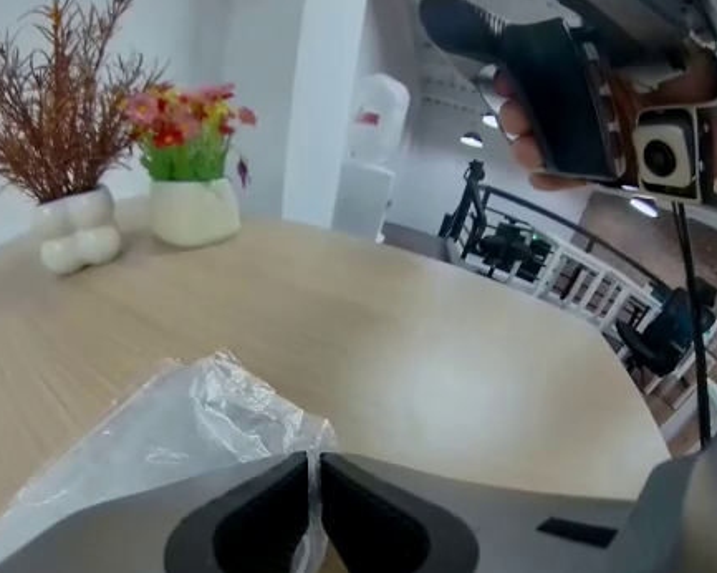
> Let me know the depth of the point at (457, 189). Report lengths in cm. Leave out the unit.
433.8
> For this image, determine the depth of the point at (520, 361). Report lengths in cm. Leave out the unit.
21.2
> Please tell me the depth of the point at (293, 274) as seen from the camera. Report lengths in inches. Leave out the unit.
10.1
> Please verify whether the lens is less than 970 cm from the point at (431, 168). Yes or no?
yes
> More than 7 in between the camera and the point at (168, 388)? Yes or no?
no
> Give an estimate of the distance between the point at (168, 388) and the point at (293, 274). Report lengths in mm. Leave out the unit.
171
